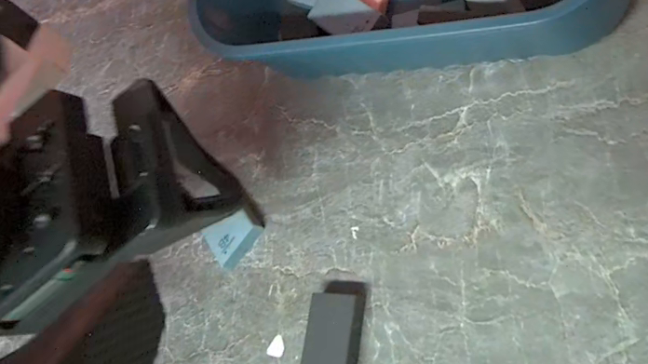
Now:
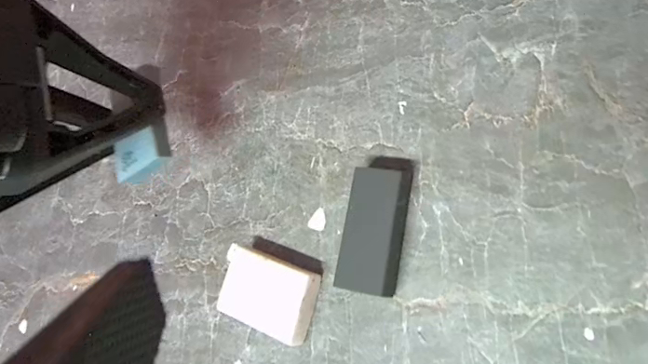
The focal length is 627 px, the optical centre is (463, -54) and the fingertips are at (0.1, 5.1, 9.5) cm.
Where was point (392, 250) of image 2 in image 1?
out of view
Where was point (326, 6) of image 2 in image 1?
[282, 136]
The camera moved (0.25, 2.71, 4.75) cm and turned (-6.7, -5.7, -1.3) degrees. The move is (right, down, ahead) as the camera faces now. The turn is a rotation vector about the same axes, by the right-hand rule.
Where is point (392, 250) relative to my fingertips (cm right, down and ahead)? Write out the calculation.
Match in image 1: out of view, so can't triangulate
Depth ≈ 25.0 cm
Right of the camera ≈ -2.9 cm
Down from the camera ≈ 11.3 cm
Offset = (right, down, depth) − fingertips = (-2.9, 11.3, 25.0) − (0.1, 5.1, 9.5) = (-3.0, 6.2, 15.5) cm
Would closing now pinch that exact spot? no
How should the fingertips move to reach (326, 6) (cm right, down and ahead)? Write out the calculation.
Match in image 1: (282, 136)
Lens distortion: small, but non-square pixels can throw off triangulation
Depth ≈ 32.9 cm
Right of the camera ≈ -7.2 cm
Down from the camera ≈ 2.9 cm
Offset = (right, down, depth) − fingertips = (-7.2, 2.9, 32.9) − (0.1, 5.1, 9.5) = (-7.3, -2.2, 23.4) cm
Would closing now pinch that exact spot? no
